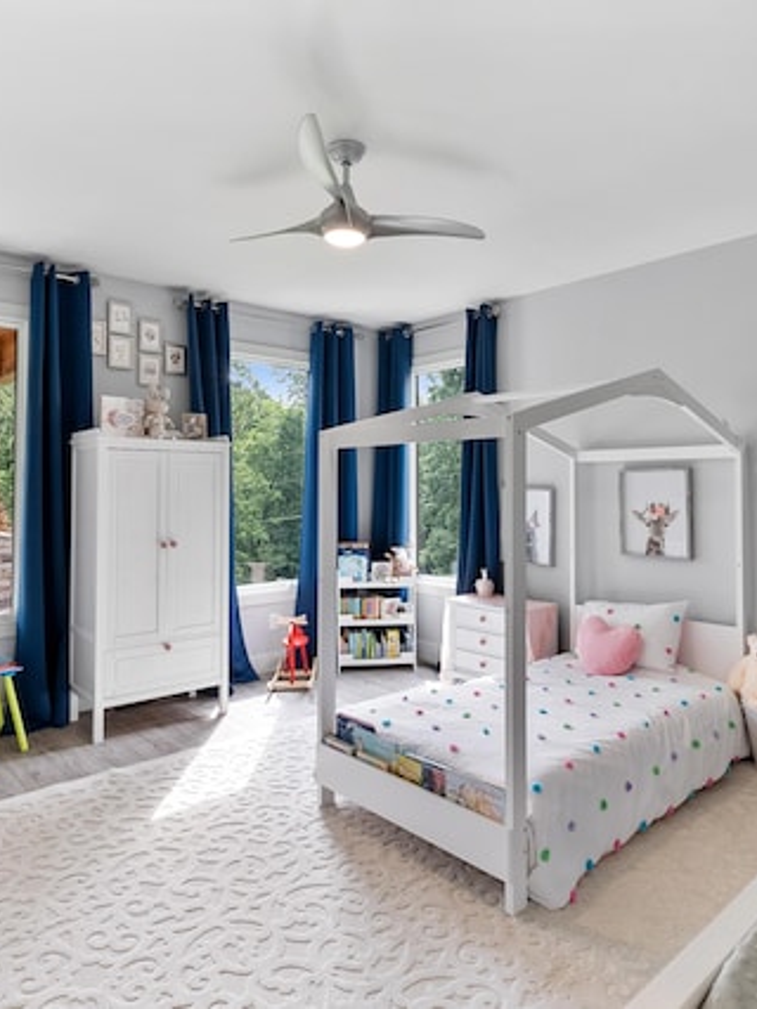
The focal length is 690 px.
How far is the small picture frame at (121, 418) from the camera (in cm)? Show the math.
Edges: (98, 415), (145, 415)
True size ~ 27.9 cm
Size in pixels = 145 - 98 = 47 px
Depth = focal length * true size / size in pixels = 690 * 27.9 / 47 = 409.6 cm
